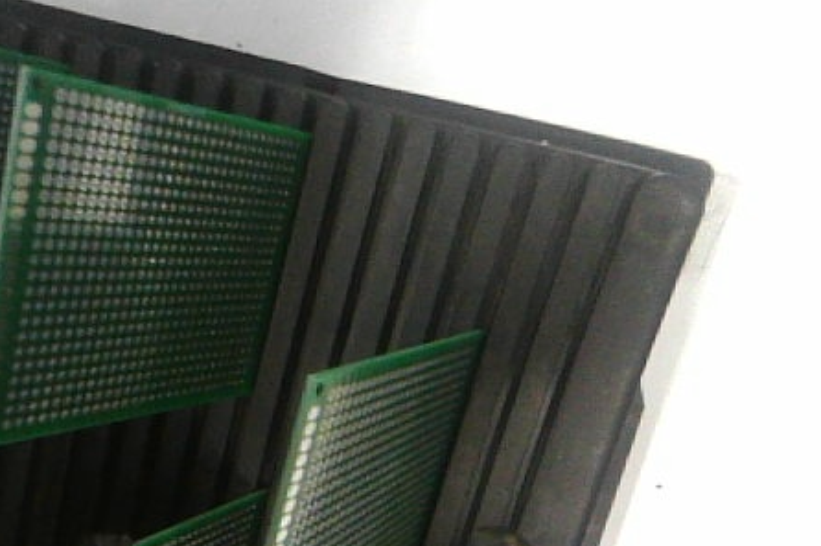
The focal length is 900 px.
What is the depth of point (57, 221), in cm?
14.5
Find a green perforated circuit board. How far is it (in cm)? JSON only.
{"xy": [150, 206], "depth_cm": 16.1}
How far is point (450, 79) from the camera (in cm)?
21.8
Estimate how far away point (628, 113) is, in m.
0.212
